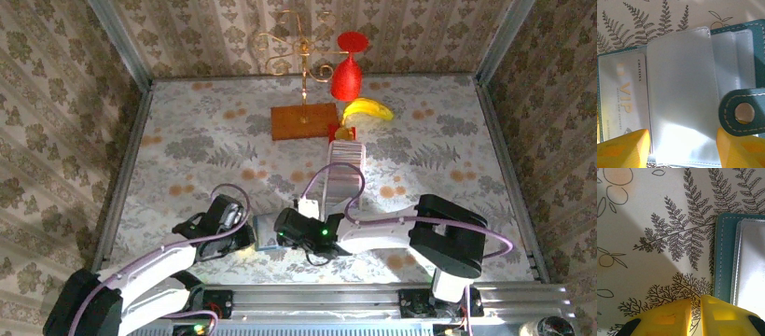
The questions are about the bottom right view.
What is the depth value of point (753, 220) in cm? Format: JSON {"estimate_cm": 8.6}
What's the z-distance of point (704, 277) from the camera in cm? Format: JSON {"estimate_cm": 9.2}
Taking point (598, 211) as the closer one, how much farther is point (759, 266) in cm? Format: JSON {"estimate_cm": 2.5}
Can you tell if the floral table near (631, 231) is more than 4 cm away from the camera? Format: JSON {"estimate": true}
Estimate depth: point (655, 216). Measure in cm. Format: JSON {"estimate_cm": 7.6}
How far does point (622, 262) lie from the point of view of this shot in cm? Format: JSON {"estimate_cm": 7.5}
